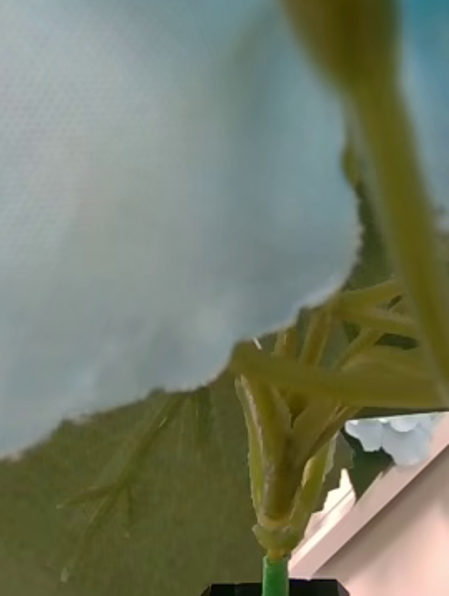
What's the depth of the spot at pixel (x=306, y=552) in this frame? Round it.
0.57m.
If I drew a straight line from the spot at pixel (x=406, y=490) to the spot at pixel (x=426, y=492), how long would it be? Round it.
0.03m.
Depth reading at the spot at pixel (x=361, y=561)? Round it.
0.56m.
How far off is the spot at pixel (x=406, y=490) from whoever took this picture? Round it.
0.58m.
